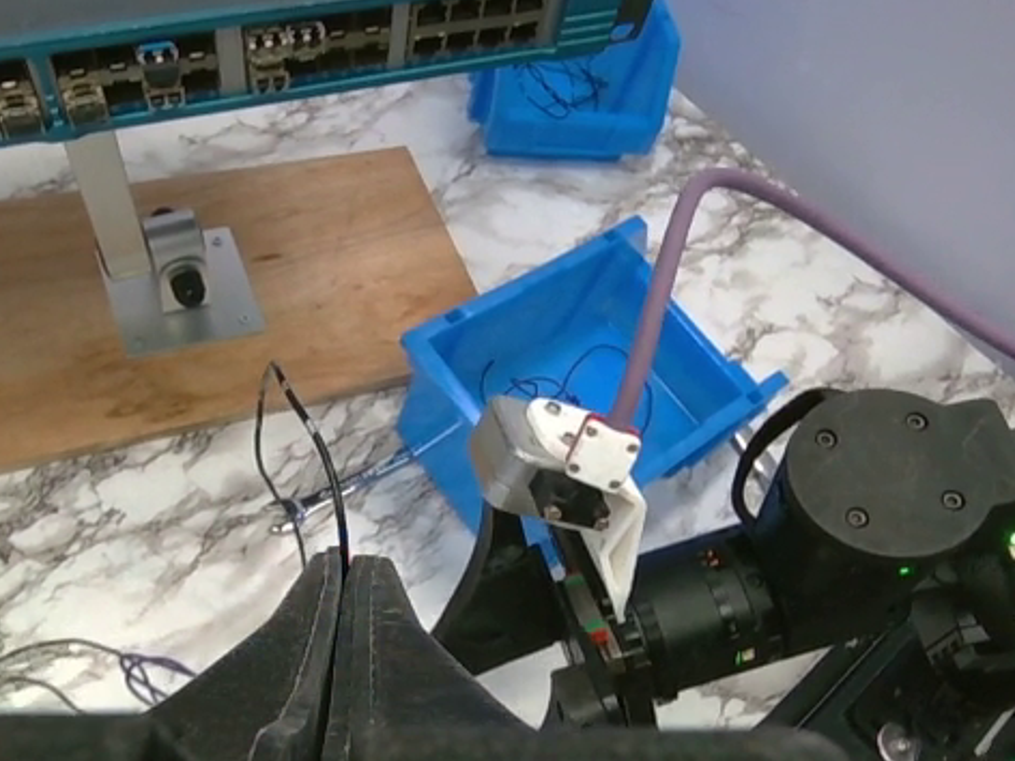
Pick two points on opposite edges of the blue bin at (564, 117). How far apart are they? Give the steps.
Physical size ≈ 16.7 cm
Edge pixels: (486, 144), (675, 66)
Size in the image = √((675 − 486)² + (144 − 66)²) = 204 px
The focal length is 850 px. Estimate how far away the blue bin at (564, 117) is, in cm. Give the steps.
Depth = focal length × physical size / size in the image = 850 × 16.7 / 204 = 69.6 cm
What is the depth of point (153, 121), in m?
0.322
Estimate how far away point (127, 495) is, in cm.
54.3
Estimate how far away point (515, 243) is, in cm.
70.1
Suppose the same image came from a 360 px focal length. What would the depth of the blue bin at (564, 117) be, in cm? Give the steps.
Depth = focal length × physical size / size in the image = 360 × 16.7 / 204 = 29.5 cm
